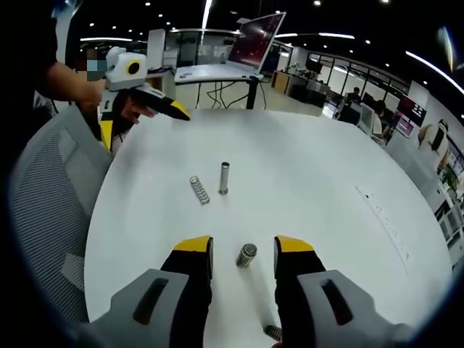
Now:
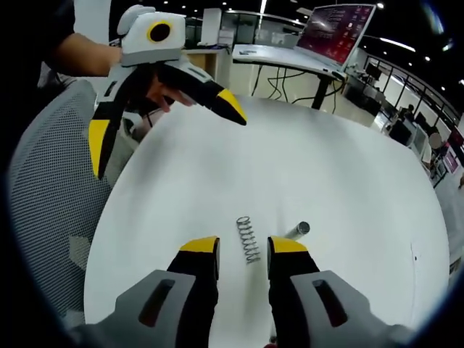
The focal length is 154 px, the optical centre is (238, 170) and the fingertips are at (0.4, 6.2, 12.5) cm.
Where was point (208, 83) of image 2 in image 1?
[164, 99]
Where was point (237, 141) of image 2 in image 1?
[192, 147]
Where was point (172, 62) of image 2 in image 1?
[139, 87]
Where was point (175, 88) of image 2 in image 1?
[142, 105]
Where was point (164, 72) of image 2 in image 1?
[135, 95]
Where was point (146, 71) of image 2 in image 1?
[123, 94]
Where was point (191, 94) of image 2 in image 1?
[154, 107]
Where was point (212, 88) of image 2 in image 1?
[167, 101]
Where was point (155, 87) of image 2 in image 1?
[128, 106]
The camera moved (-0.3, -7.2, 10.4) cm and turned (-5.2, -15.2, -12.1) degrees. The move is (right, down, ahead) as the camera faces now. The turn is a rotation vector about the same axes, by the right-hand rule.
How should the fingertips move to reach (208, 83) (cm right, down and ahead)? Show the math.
Match in image 1: (164, 99)
Lens distortion: too large to triangulate
Depth: about 15.7 cm
Right of the camera: about -3.5 cm
Down from the camera: about -10.2 cm
Offset = (right, down, depth) - fingertips = (-3.5, -10.2, 15.7) - (0.4, 6.2, 12.5) = (-3.9, -16.4, 3.2) cm
Between the fingers? no
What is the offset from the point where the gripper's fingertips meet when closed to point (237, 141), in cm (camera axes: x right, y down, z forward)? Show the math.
Match in image 1: (192, 147)
Lens distortion: too large to triangulate
Depth: about 26.5 cm
Right of the camera = (x - centre x) * depth / focal length = (237 - 238) * 26.5 / 154 = -0.2 cm
Down from the camera = (y - centre y) * depth / focal length = (141 - 170) * 26.5 / 154 = -5.0 cm
Offset = (right, down, depth) - fingertips = (-0.2, -5.0, 26.5) - (0.4, 6.2, 12.5) = (-0.6, -11.2, 14.0) cm
Between the fingers? no
